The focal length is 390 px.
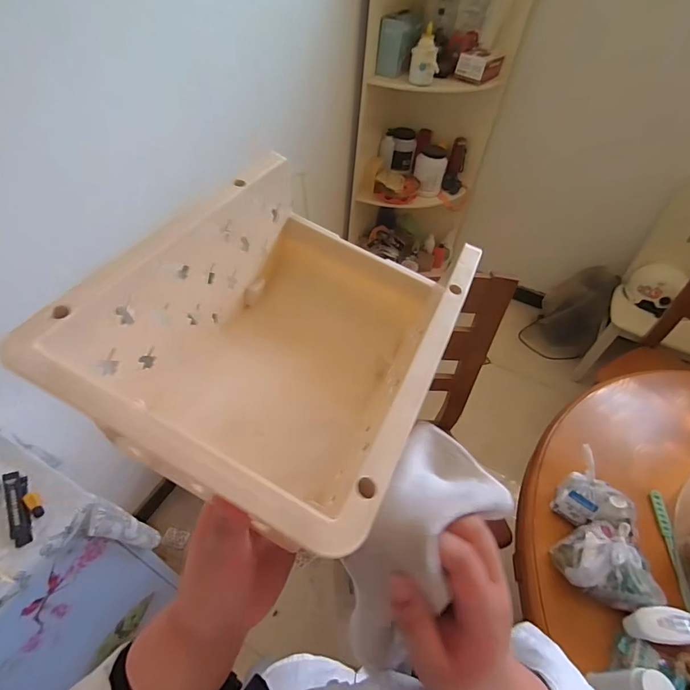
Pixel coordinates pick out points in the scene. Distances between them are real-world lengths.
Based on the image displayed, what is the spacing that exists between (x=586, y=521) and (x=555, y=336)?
1570mm

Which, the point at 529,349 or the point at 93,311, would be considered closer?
the point at 93,311

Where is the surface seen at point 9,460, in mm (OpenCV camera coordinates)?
(-596, 206, 693)

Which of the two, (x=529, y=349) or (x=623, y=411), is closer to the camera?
(x=623, y=411)

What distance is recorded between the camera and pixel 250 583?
262mm

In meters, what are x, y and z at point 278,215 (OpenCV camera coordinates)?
(-0.064, -0.124, 0.371)

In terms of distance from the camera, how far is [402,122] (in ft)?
6.540

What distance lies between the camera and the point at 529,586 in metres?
0.740

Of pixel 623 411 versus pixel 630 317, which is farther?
pixel 630 317

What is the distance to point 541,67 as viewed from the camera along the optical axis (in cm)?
166.1

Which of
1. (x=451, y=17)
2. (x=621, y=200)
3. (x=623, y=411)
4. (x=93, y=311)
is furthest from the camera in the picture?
(x=621, y=200)

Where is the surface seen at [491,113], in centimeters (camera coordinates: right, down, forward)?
(70.9, -111.9, 188.1)

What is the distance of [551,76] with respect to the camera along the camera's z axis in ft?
5.455

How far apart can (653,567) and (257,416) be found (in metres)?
0.916

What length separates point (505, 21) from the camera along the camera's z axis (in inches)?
62.80

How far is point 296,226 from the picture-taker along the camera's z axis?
1.263 feet

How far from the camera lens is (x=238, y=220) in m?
0.314

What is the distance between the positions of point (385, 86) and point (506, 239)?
3.489ft

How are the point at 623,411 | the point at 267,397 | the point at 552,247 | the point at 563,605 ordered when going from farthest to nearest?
the point at 552,247 > the point at 623,411 > the point at 563,605 > the point at 267,397

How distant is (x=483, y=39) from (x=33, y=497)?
2153 millimetres

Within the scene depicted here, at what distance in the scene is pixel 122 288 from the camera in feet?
0.743

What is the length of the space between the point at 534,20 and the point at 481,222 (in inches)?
35.61

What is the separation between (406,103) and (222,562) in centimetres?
218.5
